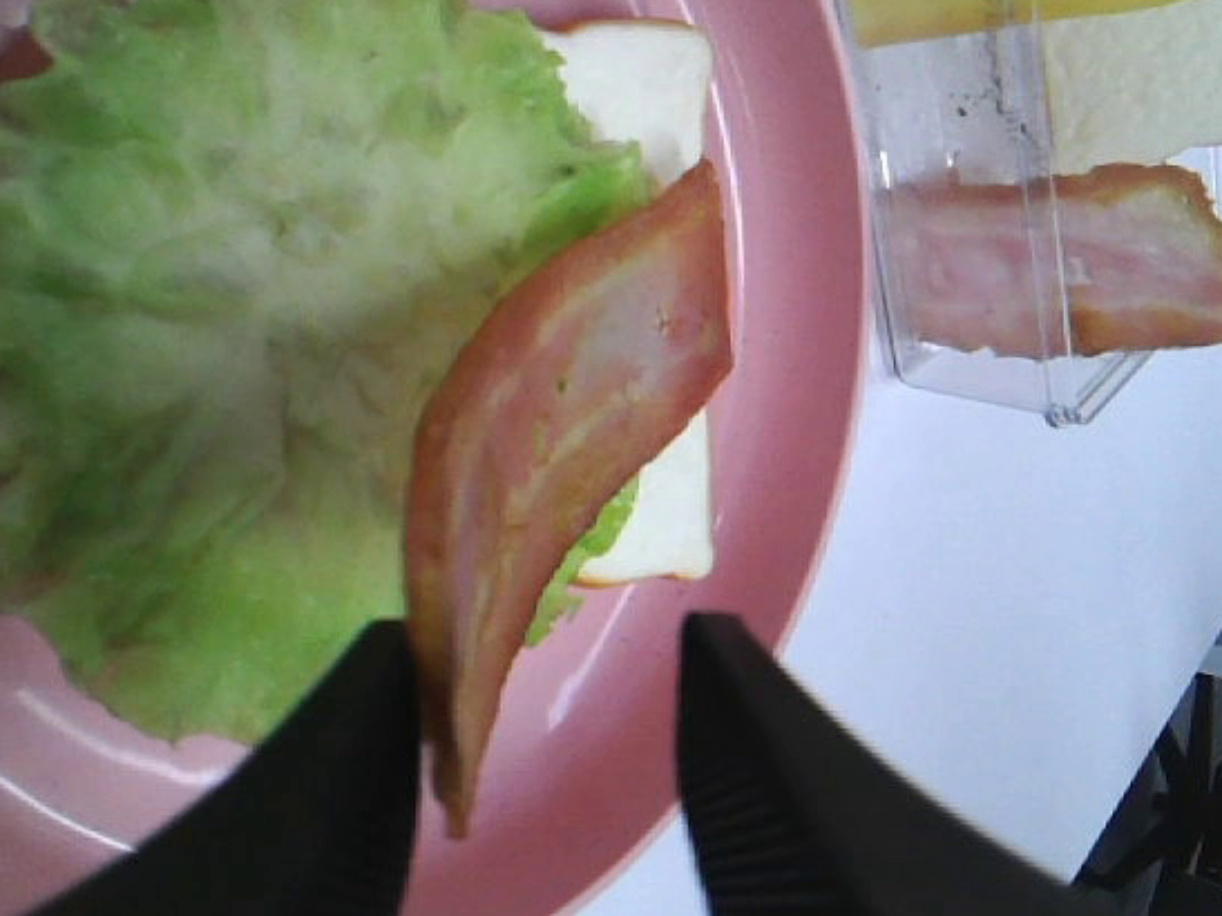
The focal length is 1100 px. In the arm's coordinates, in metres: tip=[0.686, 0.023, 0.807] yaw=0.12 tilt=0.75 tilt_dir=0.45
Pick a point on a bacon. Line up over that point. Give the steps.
Bacon: pixel (1153, 273)
Going straight down, the gripper lands at: (320, 592)
Offset right in the picture ≈ 0.184 m
Offset up in the picture ≈ 0.044 m
Picture right, in the arm's axes = (cos(yaw), sin(yaw)) = (cos(0.12), sin(0.12)) = (0.993, 0.120)
Picture up, in the arm's axes = (-sin(yaw), cos(yaw)) = (-0.120, 0.993)
Move = offset right * picture right + offset up * picture up = 0.184 * (0.993, 0.120) + 0.044 * (-0.120, 0.993) = (0.177, 0.066) m
Goal = tip + move = (0.686, 0.023) + (0.177, 0.066) = (0.863, 0.089) m
Length of the move = sqrt(0.177^2 + 0.066^2) = 0.189 m
Lined up before moving (within 0.02 m)? 0.189 >= 0.02, so no
